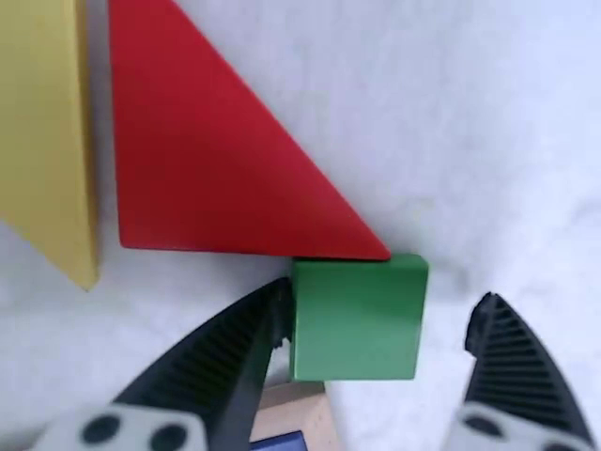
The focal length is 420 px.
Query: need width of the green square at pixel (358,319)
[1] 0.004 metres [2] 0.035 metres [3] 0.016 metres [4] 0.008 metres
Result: 2
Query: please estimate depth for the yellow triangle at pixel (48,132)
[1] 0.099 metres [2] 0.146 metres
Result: 1
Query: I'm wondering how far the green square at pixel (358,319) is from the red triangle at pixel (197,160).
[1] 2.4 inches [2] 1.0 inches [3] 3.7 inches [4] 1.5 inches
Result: 1
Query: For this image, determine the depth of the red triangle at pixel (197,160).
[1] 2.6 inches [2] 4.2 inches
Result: 2
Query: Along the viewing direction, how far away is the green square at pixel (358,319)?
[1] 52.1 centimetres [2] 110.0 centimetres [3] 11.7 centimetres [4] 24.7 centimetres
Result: 3
